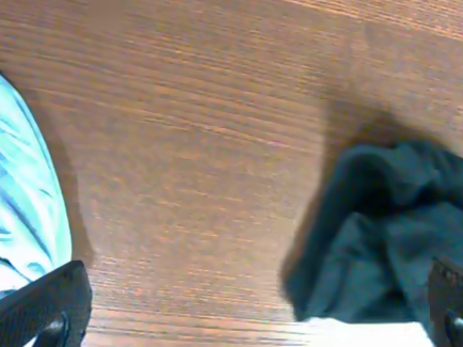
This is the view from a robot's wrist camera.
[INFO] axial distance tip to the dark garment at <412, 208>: 146 millimetres
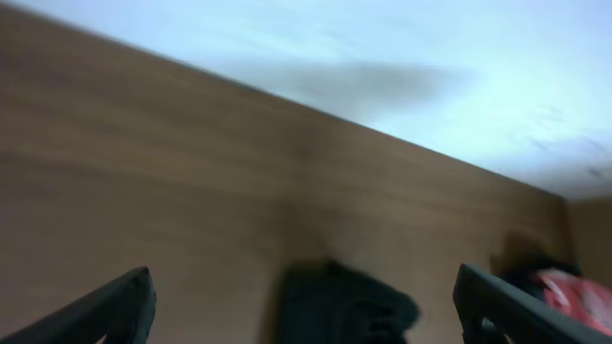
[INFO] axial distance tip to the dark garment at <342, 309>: 221 millimetres
